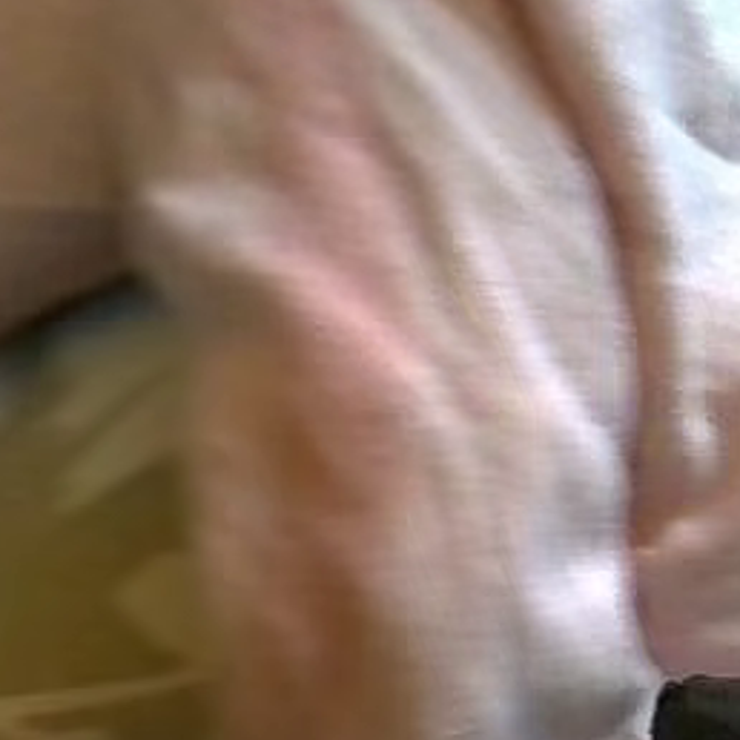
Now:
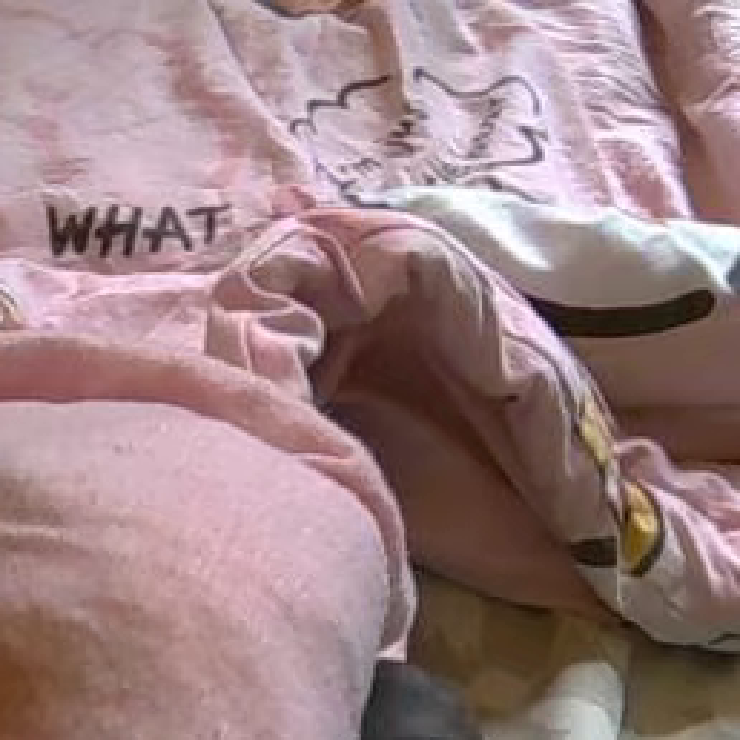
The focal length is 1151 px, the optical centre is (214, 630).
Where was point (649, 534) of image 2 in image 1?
out of view
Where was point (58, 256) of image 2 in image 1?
out of view
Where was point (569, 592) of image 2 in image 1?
out of view
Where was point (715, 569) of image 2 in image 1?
out of view
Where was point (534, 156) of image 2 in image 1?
out of view
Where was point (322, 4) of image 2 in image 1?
out of view
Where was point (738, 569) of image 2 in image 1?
out of view
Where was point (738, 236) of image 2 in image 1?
out of view
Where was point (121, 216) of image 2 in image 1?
out of view
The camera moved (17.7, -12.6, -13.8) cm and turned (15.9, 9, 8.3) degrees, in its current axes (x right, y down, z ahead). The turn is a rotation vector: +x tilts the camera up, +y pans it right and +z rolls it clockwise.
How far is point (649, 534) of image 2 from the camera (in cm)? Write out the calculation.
Match in image 1: out of view, so can't triangulate
Depth ≈ 37.8 cm
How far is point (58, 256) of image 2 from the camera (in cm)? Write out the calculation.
Match in image 1: out of view, so can't triangulate
Depth ≈ 42.2 cm
